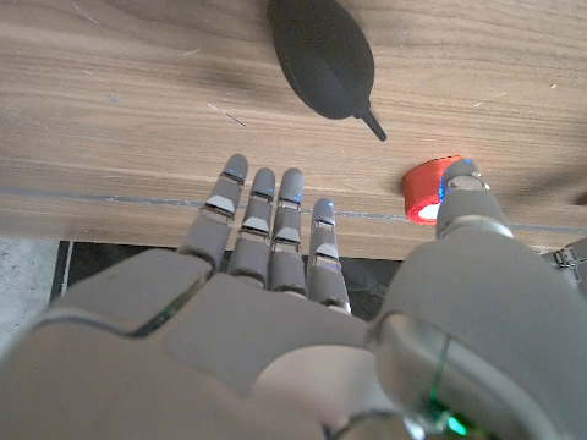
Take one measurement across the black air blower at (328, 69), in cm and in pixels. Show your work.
Actual size ≈ 5.4 cm
Edges: (286, 79), (374, 60)
Apparent size = √((374 − 286)² + (79 − 60)²) = 90 px
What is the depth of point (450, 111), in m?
0.245
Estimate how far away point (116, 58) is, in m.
0.201
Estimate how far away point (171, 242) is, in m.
0.611
